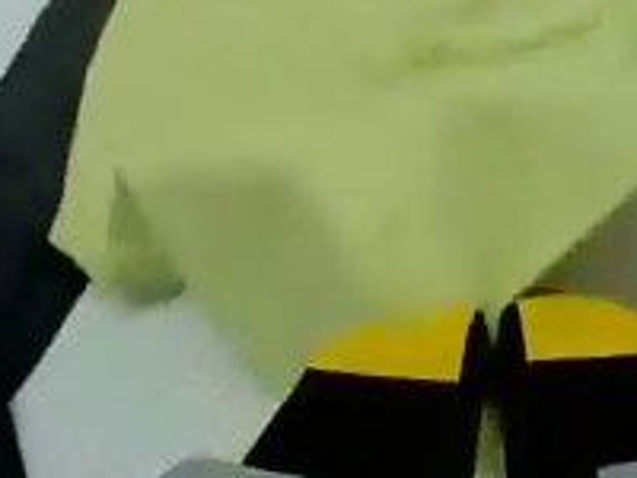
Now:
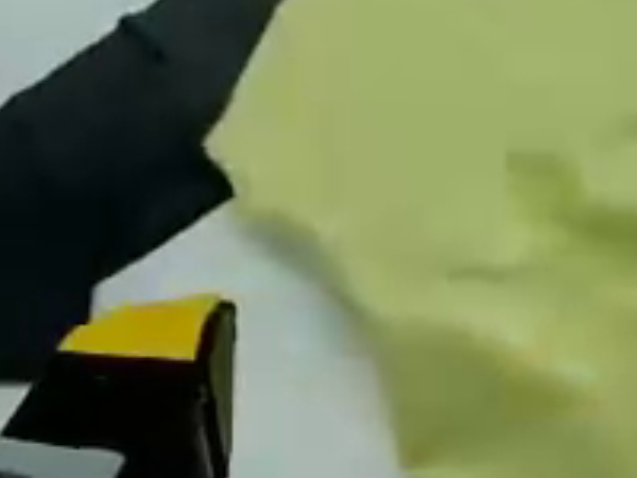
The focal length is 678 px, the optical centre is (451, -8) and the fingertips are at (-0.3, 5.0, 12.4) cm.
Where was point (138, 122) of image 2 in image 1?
[2, 229]
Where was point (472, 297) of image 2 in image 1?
[331, 289]
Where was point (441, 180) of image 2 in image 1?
[273, 186]
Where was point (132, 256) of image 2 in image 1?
[31, 363]
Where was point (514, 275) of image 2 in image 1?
[364, 252]
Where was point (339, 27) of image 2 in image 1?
[150, 63]
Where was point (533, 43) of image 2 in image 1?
[334, 15]
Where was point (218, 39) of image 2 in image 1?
[43, 123]
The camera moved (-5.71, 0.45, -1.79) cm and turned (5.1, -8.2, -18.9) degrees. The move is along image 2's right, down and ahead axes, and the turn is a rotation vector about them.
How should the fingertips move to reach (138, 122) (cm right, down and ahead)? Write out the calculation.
Match in image 1: (2, 229)
Lens distortion: too large to triangulate
Depth by eye: about 29.9 cm
Right of the camera: about -15.1 cm
Down from the camera: about 6.3 cm
Offset = (right, down, depth) - fingertips = (-15.1, 6.3, 29.9) - (-0.3, 5.0, 12.4) = (-14.8, 1.3, 17.5) cm
Between the fingers? no
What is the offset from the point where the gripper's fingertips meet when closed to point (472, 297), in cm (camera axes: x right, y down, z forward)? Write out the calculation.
Match in image 1: (331, 289)
Lens distortion: too large to triangulate
Depth by eye: about 23.0 cm
Right of the camera: about 0.8 cm
Down from the camera: about 11.2 cm
Offset = (right, down, depth) - fingertips = (0.8, 11.2, 23.0) - (-0.3, 5.0, 12.4) = (1.1, 6.2, 10.6) cm
Between the fingers? no
